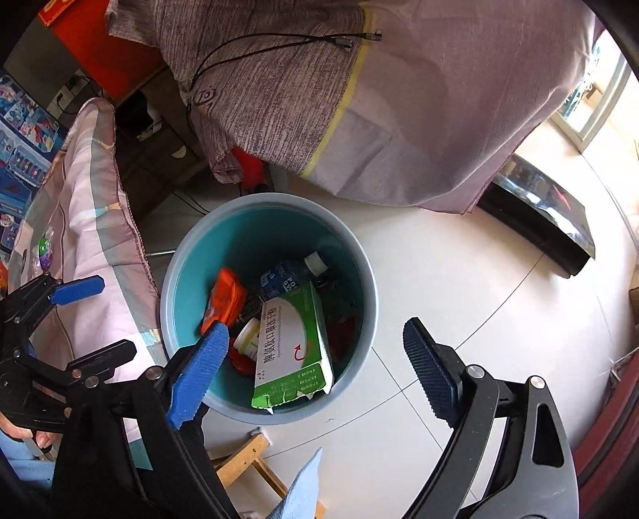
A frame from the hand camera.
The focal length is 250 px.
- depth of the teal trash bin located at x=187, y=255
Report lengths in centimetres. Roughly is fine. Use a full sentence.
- The distance from the camera to the teal trash bin located at x=187, y=255 is 26 cm.
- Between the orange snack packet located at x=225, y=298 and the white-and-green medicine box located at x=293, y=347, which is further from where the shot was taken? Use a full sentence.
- Looking at the white-and-green medicine box located at x=293, y=347 and the orange snack packet located at x=225, y=298, the one further back is the orange snack packet.
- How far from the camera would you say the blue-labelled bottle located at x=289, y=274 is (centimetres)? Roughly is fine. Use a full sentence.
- Relative to the camera, the blue-labelled bottle located at x=289, y=274 sits at a depth of 32 cm.
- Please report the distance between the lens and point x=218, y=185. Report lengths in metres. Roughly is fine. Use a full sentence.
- From the lens, point x=218, y=185 is about 0.79 m away.
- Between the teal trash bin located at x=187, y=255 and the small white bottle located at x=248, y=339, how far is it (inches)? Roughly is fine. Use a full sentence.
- The Euclidean distance from the small white bottle located at x=248, y=339 to the teal trash bin located at x=187, y=255 measures 5 in.
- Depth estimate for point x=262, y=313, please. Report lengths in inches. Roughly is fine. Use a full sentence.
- Point x=262, y=313 sits 12 in from the camera.
